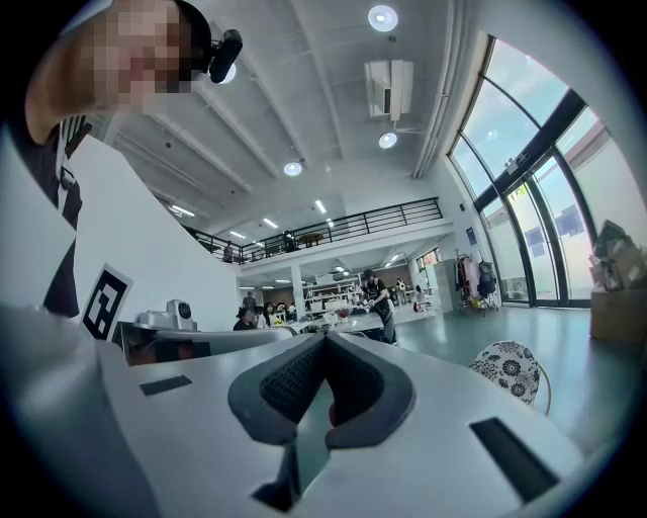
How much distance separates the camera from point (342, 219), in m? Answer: 4.958 metres
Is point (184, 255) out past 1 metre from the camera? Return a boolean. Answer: True
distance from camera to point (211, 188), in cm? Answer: 516.6 centimetres
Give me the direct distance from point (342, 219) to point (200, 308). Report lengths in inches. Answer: 177.6 inches
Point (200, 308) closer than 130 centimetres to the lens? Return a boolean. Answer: False
